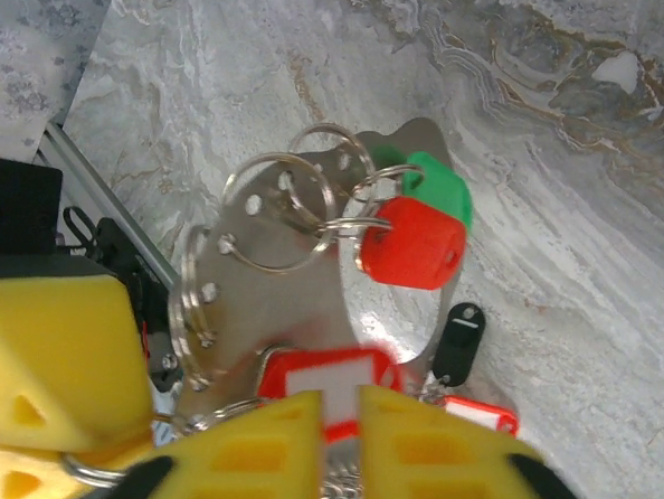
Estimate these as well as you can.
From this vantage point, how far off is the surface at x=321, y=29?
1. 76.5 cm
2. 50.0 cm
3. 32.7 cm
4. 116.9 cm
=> 3. 32.7 cm
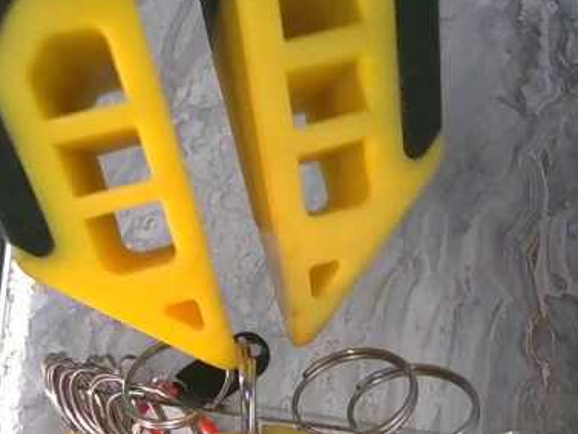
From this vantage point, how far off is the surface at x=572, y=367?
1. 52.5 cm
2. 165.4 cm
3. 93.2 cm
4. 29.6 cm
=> 4. 29.6 cm
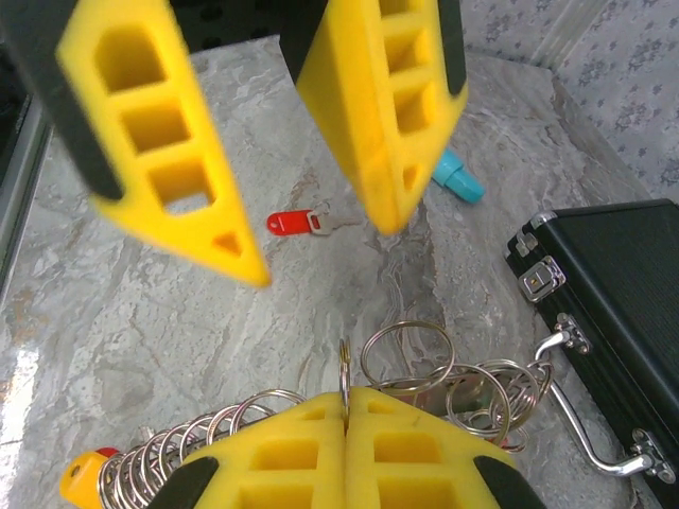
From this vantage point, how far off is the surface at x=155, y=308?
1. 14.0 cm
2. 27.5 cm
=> 2. 27.5 cm
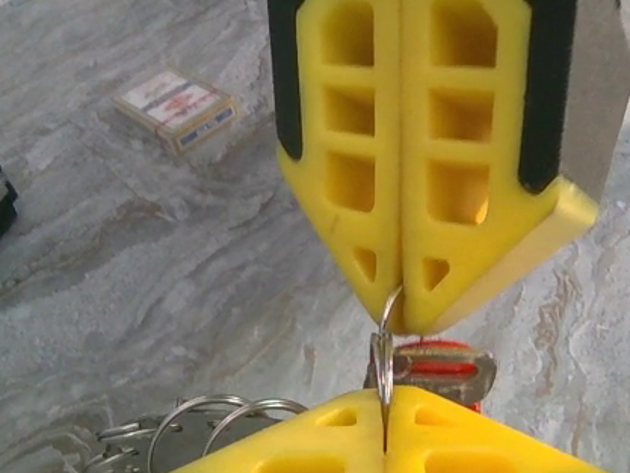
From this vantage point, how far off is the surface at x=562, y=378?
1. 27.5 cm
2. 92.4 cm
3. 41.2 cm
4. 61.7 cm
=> 1. 27.5 cm
